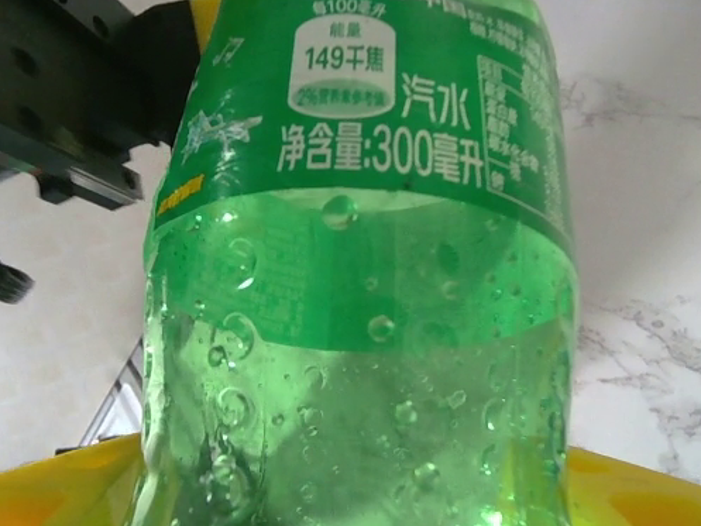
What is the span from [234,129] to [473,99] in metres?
0.03

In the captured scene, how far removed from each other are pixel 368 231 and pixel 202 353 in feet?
0.09

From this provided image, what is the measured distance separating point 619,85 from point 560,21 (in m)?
0.09

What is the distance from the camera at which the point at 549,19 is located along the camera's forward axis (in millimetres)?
426

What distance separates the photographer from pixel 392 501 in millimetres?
66

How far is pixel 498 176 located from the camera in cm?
7.4

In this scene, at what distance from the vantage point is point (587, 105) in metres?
0.37

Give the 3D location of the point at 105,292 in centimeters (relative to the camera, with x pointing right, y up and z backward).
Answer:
(-28.1, -3.4, -62.7)

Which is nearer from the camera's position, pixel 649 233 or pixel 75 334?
pixel 649 233

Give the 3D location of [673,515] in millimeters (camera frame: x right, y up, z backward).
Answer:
(41, -32, -72)

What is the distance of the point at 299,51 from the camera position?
7.5 centimetres

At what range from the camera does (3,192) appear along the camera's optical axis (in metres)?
0.53

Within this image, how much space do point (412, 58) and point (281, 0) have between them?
0.071ft

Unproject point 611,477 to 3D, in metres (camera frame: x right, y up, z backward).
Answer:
(0.035, -0.029, -0.076)

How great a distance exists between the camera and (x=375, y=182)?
0.07 metres

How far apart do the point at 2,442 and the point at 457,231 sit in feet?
2.33

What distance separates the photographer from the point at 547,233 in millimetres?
77

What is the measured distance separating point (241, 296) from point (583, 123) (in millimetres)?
356

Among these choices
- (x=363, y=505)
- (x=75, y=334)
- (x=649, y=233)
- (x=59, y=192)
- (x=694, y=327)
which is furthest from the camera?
(x=75, y=334)

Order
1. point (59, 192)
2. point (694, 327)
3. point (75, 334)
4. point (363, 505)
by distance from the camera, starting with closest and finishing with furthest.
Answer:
point (363, 505) < point (59, 192) < point (694, 327) < point (75, 334)

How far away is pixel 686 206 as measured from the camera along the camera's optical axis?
30.3 cm

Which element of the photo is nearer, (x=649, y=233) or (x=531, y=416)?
(x=531, y=416)

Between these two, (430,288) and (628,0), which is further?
(628,0)
